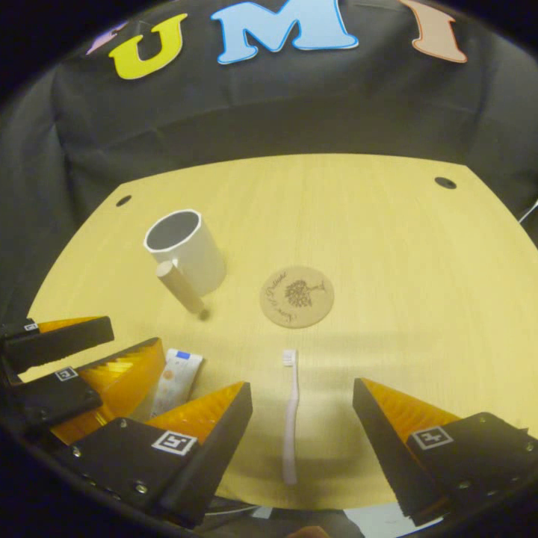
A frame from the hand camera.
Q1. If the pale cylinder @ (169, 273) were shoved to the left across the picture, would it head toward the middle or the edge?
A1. The edge

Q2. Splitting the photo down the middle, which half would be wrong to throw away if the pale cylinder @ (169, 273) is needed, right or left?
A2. Left

